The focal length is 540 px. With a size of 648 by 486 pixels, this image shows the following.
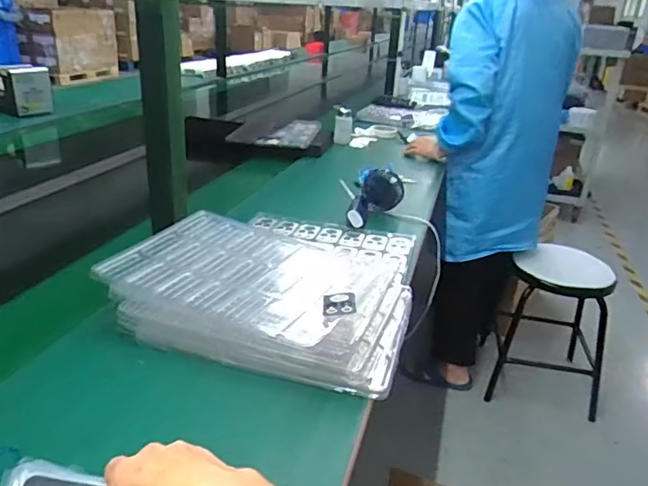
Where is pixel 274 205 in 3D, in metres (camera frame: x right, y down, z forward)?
(-0.127, -0.098, 1.392)

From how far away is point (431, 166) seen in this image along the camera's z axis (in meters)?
1.574

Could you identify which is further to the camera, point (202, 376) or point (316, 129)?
point (316, 129)

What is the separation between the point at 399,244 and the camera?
3.188 ft

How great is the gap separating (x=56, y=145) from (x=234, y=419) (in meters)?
1.608

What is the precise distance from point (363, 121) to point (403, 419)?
100.9cm

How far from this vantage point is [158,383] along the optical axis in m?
0.596

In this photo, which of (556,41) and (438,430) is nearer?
(556,41)

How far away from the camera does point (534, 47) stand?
132.9cm

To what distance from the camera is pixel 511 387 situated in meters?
1.806

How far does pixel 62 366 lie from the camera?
590 millimetres

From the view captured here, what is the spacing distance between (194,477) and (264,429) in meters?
0.194

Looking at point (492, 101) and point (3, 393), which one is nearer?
point (3, 393)

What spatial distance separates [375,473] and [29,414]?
126.2cm

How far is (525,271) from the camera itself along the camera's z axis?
168.7cm

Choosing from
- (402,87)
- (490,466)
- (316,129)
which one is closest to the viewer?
(316,129)

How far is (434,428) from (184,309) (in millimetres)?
1317

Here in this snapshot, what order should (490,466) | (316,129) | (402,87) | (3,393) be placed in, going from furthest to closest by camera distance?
(402,87) → (490,466) → (316,129) → (3,393)

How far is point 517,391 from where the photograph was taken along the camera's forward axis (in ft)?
5.915

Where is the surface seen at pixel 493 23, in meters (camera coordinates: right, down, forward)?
(0.403, -0.520, 1.277)

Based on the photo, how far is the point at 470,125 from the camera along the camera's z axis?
1376 millimetres

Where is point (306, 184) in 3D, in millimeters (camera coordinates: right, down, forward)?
(-46, -159, 1449)

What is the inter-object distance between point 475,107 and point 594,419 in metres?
1.062
